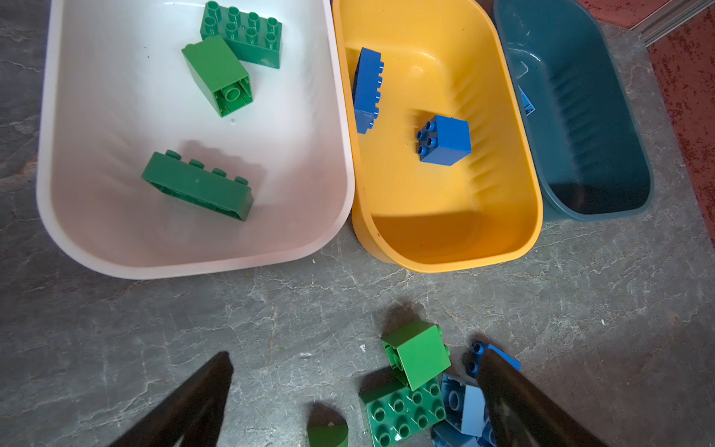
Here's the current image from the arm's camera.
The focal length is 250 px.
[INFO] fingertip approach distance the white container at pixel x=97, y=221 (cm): 7
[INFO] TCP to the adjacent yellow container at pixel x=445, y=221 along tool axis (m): 0.17
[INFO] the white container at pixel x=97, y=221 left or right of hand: left
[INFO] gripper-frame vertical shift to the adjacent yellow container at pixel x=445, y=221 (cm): down 3
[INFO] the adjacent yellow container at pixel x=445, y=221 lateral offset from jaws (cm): right 10
